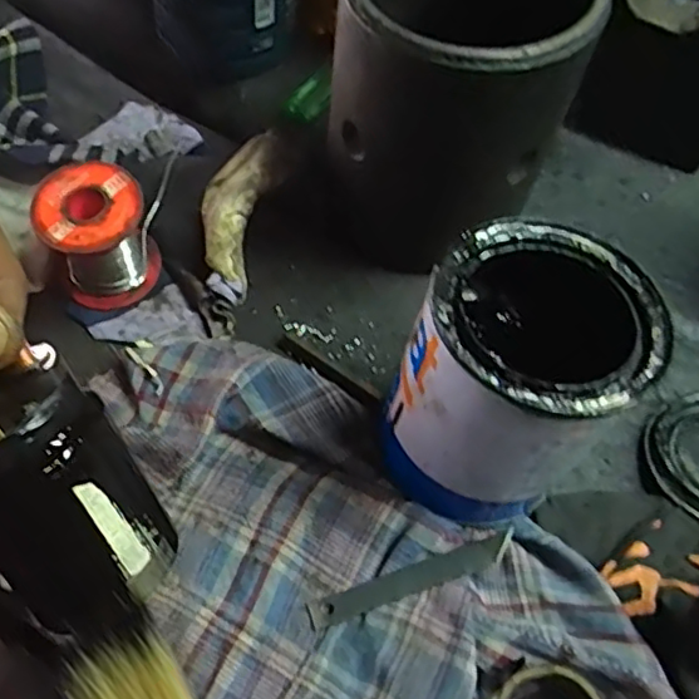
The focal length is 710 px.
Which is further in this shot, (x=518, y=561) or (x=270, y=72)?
(x=270, y=72)

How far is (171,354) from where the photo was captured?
1.123 feet

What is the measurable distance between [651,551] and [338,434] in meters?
0.141

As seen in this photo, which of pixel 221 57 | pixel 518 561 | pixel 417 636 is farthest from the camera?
pixel 221 57

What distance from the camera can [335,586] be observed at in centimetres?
29.8

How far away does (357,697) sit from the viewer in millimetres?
273

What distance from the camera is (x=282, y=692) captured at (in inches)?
10.56

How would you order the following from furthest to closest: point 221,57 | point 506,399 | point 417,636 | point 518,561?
point 221,57 → point 518,561 → point 417,636 → point 506,399

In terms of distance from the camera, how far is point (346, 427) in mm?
334

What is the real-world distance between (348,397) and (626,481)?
0.135 meters

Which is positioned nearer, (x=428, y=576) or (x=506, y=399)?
(x=506, y=399)

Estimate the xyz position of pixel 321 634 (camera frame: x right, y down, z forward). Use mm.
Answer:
(-12, 118, 288)

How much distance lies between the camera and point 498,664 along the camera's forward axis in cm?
28.2

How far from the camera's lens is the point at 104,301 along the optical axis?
0.369m

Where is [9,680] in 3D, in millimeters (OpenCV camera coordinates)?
(-484, 473, 936)

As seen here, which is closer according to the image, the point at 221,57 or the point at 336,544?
the point at 336,544

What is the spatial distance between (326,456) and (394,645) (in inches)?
3.43

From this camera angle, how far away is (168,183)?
384mm

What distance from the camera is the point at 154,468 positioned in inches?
12.30

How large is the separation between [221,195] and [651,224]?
248 mm

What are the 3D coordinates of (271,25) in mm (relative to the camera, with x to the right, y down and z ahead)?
(-50, -199, 453)

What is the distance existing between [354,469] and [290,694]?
0.101m

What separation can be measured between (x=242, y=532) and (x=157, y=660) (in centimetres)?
13.1
